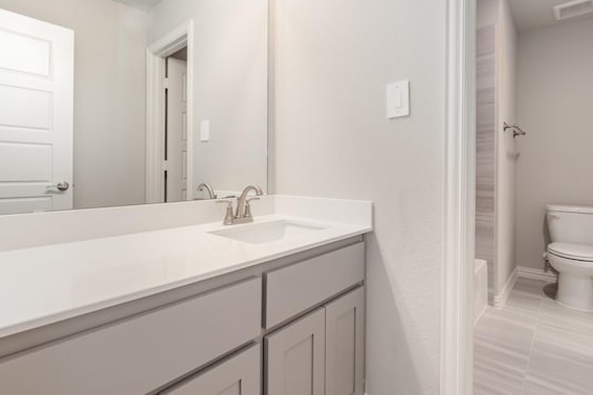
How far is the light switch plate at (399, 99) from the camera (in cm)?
122.9
